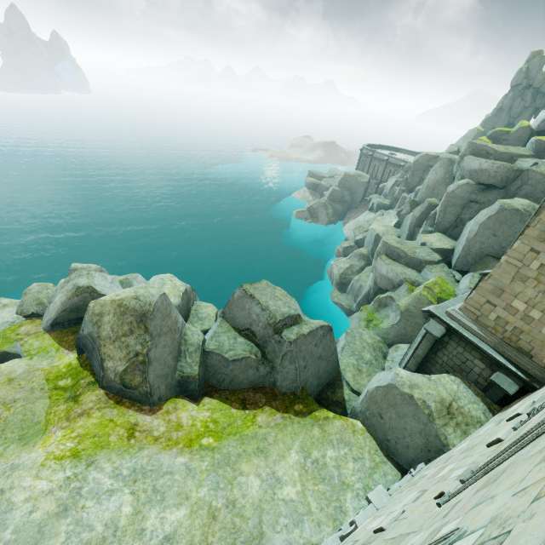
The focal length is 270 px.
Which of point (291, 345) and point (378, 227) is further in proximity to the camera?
point (378, 227)

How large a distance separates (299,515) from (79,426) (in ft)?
30.0

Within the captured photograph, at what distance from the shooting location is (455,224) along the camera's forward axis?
25547 mm

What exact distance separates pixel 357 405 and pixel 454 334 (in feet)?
21.1

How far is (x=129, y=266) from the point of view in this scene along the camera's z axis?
40812 mm

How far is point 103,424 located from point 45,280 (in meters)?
32.0

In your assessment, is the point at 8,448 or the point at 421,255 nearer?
the point at 8,448

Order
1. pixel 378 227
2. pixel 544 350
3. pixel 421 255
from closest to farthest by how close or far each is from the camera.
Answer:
pixel 544 350
pixel 421 255
pixel 378 227

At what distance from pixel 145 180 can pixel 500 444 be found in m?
77.3

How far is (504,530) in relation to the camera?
2.09 meters

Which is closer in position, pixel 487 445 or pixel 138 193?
pixel 487 445

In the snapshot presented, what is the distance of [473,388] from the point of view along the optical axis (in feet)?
43.6

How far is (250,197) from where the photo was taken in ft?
234

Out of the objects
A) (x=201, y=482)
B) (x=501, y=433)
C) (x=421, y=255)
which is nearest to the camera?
(x=501, y=433)

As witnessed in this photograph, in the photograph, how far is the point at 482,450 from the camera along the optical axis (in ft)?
27.3

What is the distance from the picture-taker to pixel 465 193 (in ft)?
80.4

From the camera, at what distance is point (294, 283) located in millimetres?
49719

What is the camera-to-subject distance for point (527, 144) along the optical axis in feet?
96.8

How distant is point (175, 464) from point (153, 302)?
6.88m

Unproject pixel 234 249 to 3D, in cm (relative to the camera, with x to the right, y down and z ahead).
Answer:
(-846, -504, 6084)

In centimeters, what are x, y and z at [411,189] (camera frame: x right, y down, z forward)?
(1956, -1166, 3828)

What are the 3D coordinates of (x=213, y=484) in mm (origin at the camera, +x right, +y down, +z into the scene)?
(-2184, 7840, 10055)

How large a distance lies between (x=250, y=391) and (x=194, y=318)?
5890mm
